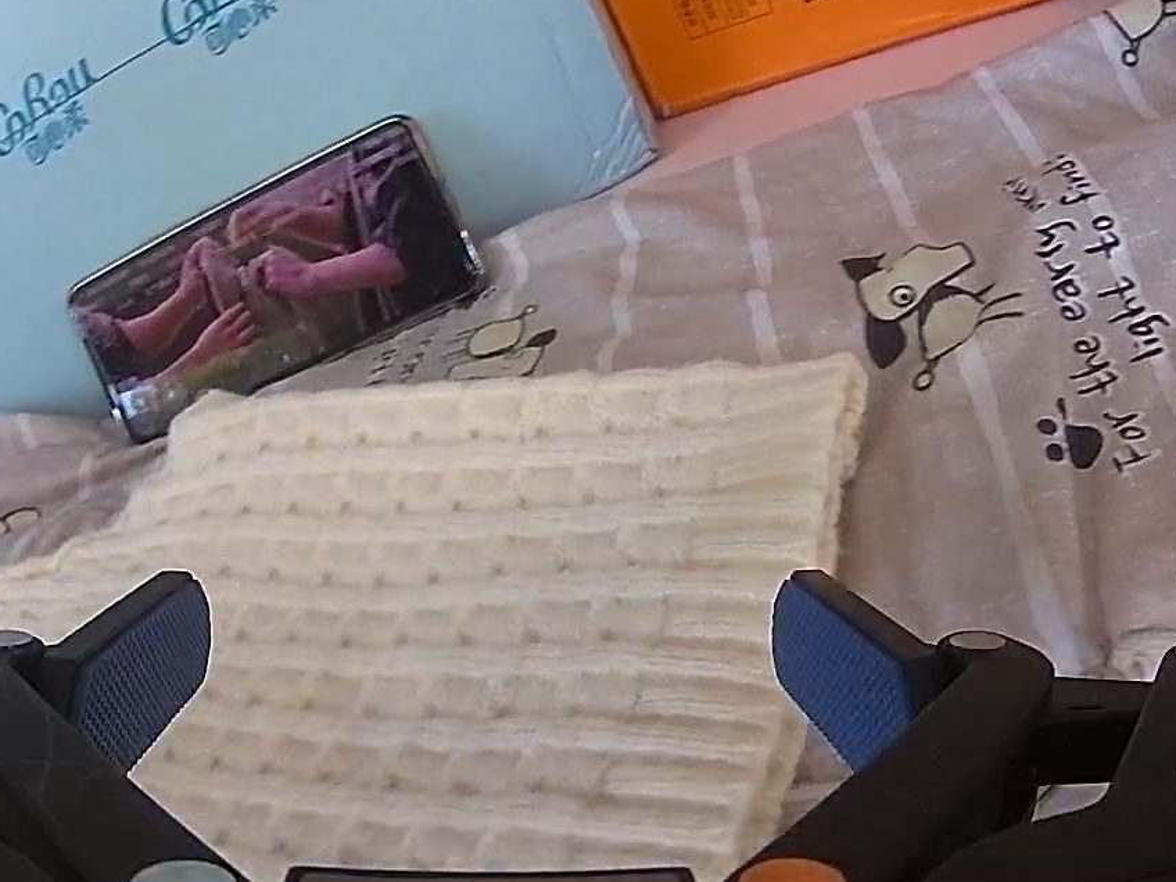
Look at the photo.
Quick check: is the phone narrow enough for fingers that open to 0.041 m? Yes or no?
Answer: No.
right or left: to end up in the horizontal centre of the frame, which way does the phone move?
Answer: Right.
